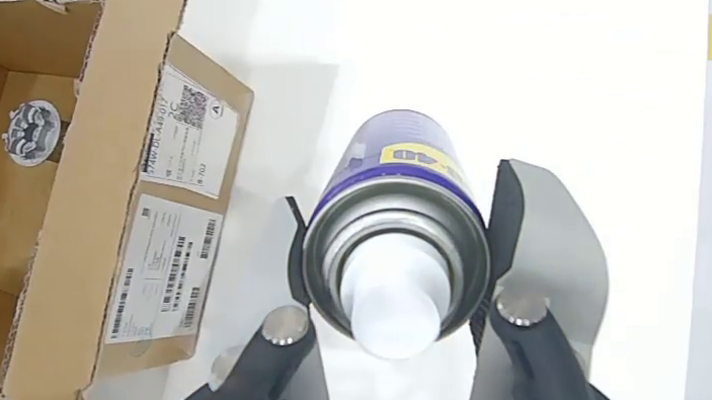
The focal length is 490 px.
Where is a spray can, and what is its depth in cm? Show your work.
Pixel: (397, 255)
Endpoints: (304, 273), (473, 202)
Size in the image = sqrt((473 - 304)**2 + (273 - 202)**2) = 183 px
True size ~ 3.9 cm
Distance from the camera = focal length * true size / size in the image = 490 * 3.9 / 183 = 10.4 cm
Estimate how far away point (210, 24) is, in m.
0.449
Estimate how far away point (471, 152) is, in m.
0.371
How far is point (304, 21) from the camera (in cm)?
42.5
